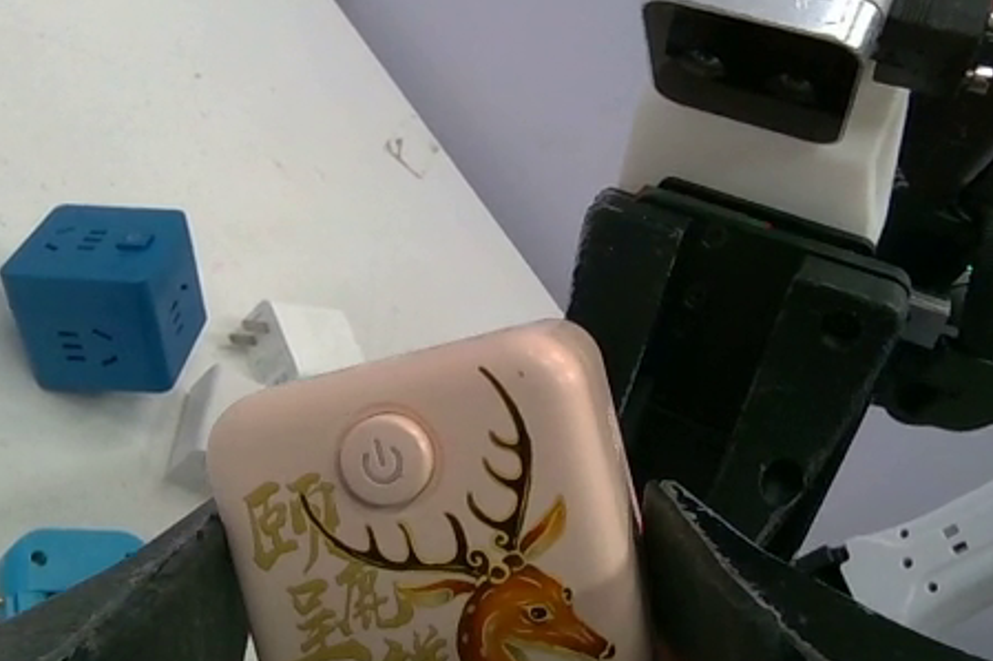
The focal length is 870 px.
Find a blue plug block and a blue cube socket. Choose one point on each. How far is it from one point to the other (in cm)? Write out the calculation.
Blue plug block: at (51, 560), depth ≈ 31.3 cm
Blue cube socket: at (100, 284), depth ≈ 33.5 cm
Difference across the image ≈ 10.3 cm
Depth difference = 33.5 - 31.3 = 2.2 cm
Distance = √(difference across the image² + depth difference²) = √(10.3² + 2.2²) = 10.5 cm
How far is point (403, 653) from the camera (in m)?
0.121
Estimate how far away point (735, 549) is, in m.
0.109
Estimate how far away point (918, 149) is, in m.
0.225
